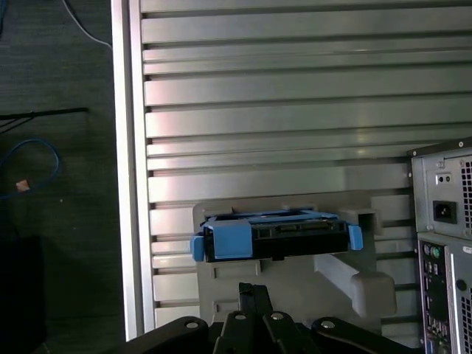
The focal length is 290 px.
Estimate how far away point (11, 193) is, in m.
1.17
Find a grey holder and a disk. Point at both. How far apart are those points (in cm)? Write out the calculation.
Grey holder: at (310, 296), depth: about 34.9 cm
Disk: at (274, 237), depth: about 20.3 cm
Gap across the image: about 11.7 cm
Depth gap = 34.9 - 20.3 = 14.6 cm
Distance = sqrt(gap across the image^2 + depth gap^2) = sqrt(11.7^2 + 14.6^2) = 18.7 cm
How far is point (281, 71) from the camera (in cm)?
36.5
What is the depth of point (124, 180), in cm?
35.5
